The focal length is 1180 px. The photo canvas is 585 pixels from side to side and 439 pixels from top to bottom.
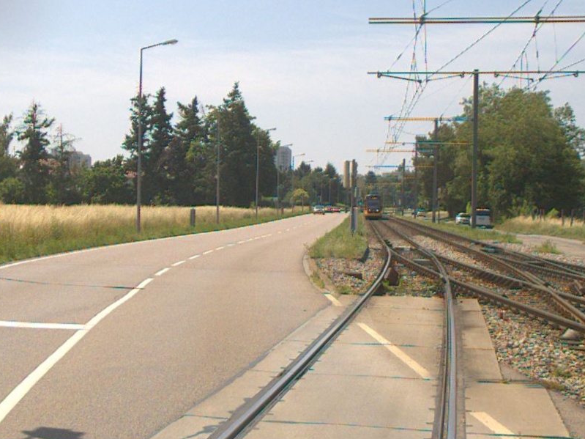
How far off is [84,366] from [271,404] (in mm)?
2319

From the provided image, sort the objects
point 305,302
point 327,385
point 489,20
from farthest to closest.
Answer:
1. point 489,20
2. point 305,302
3. point 327,385

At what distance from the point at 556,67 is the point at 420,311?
22.2m

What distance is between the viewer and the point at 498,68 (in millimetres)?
38640

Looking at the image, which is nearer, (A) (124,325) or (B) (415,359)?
(B) (415,359)

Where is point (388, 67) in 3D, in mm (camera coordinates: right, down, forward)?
(3088, -4725, 38725)

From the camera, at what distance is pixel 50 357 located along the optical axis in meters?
11.7

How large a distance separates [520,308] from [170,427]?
13.2 metres

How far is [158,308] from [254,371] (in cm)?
616

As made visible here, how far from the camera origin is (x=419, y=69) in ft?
127

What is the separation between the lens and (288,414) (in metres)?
8.95

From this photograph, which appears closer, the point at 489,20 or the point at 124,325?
the point at 124,325

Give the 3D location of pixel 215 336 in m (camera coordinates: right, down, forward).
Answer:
(-0.90, 1.30, 13.82)

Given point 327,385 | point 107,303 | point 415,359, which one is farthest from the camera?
point 107,303

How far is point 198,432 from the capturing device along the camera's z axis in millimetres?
8184

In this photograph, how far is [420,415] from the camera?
9.05 metres

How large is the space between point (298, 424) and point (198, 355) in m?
3.69

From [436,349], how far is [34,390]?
17.0 feet

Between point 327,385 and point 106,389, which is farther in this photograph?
point 327,385

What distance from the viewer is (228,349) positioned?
41.8 feet

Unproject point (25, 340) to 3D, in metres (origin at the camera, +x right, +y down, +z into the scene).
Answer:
(-2.96, 1.28, 12.95)

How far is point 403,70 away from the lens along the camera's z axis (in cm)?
3885

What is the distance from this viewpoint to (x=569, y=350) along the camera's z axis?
1416 centimetres
